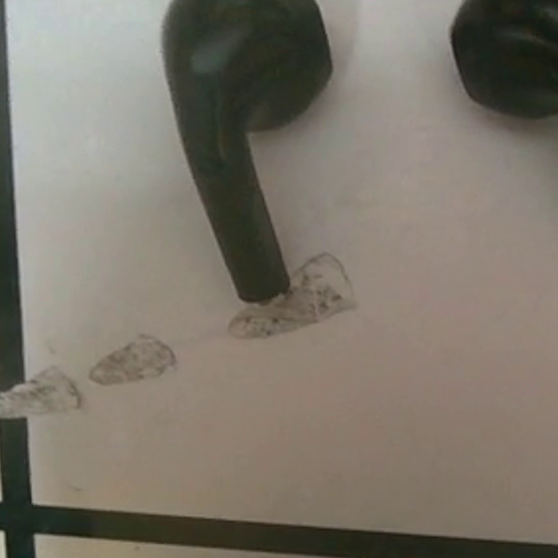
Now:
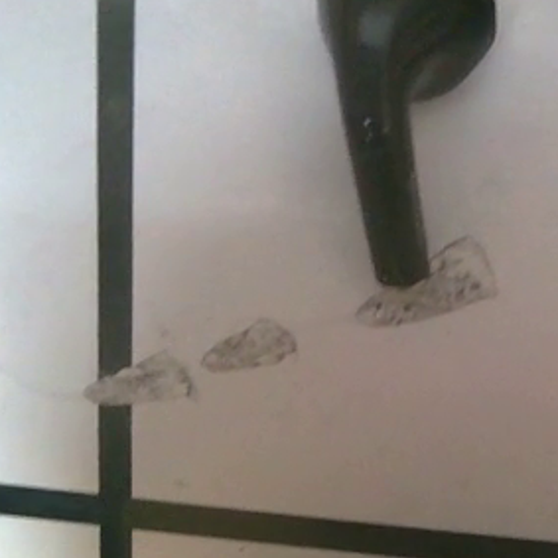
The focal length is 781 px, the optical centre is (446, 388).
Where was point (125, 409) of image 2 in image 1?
[21, 421]
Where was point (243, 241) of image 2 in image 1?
[119, 263]
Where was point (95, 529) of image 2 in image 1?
[0, 535]
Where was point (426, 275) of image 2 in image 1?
[286, 290]
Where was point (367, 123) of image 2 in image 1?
[208, 153]
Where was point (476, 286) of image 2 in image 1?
[336, 299]
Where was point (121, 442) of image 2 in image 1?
[19, 452]
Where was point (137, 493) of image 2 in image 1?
[37, 500]
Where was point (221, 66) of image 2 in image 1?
[89, 102]
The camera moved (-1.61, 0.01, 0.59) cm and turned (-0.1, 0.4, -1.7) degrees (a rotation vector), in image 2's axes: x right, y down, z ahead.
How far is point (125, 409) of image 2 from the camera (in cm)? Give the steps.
In image 1: (21, 421)
Lens distortion: small
Corrected for the turn = (21, 421) rotated by (0.1, -0.4, 1.7) degrees = (13, 407)
Disparity in x = 13 − 125 = -112 px
Pixels from centre = 13 − 446 = -433 px
Depth = (focal length × move right − pixels from centre × move ahead) ÷ disparity = (781 × (-1.61) − (-433) × 0.59) ÷ (-112) = (-1257.41 − (-255.47)) ÷ (-112) = -1001.94 ÷ (-112) = 8.9 cm
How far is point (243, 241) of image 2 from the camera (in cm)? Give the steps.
In image 1: (119, 263)
Lens distortion: small
Corrected for the turn = (119, 263) rotated by (0.1, -0.4, 1.7) degrees = (116, 251)
Disparity in x = 116 − 243 = -127 px
Pixels from centre = 116 − 446 = -330 px
Depth = (focal length × move right − pixels from centre × move ahead) ÷ disparity = (781 × (-1.61) − (-330) × 0.59) ÷ (-127) = (-1257.41 − (-194.7)) ÷ (-127) = -1062.71 ÷ (-127) = 8.4 cm
